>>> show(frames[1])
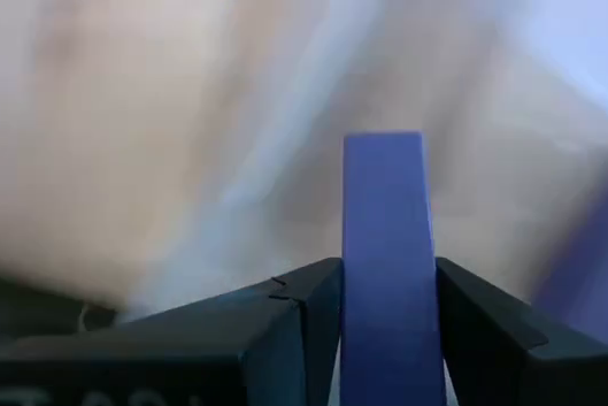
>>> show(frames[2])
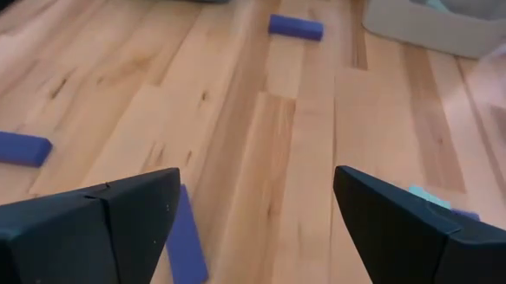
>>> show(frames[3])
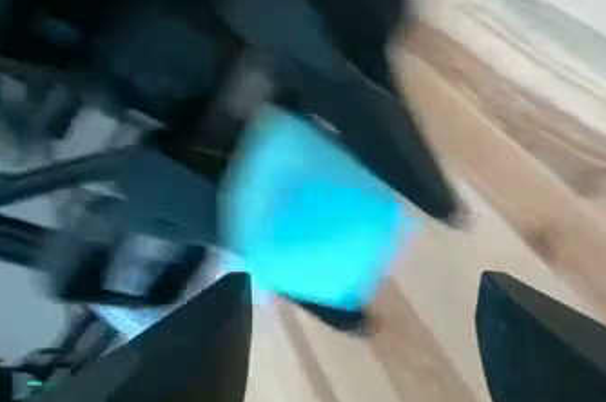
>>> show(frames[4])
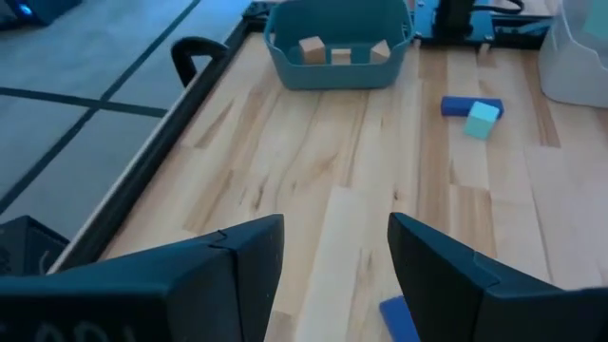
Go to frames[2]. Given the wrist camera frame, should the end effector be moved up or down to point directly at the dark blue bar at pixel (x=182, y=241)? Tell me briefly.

Direction: down.

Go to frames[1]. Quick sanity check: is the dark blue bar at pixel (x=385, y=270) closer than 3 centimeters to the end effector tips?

yes

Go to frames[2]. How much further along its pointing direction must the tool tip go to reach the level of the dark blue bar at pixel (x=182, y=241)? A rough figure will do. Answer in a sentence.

That'd be 7 centimeters.

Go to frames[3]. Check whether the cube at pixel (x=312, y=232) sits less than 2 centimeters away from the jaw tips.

no

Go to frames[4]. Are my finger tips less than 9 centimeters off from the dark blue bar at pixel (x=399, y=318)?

no

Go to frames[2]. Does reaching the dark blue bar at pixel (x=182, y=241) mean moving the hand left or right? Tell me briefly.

The dark blue bar at pixel (x=182, y=241)? left.

